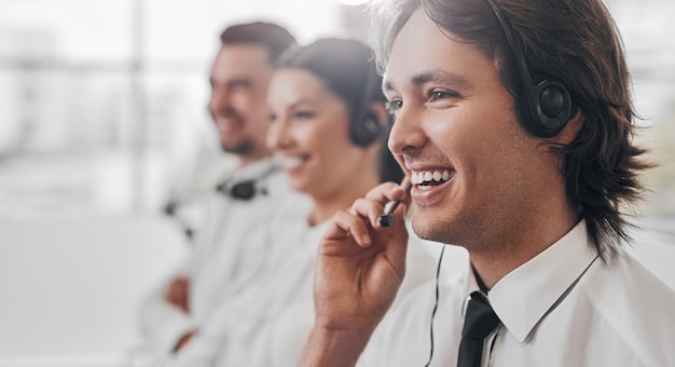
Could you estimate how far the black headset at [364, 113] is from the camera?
I'd say 1.68 meters.
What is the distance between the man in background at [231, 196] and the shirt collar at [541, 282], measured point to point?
Around 1.04 meters.
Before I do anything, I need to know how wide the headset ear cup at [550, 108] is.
That'd be about 0.06 meters.
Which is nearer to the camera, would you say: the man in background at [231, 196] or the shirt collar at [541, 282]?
Pretty sure it's the shirt collar.
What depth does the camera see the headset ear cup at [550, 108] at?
Somewhere near 1.18 meters.
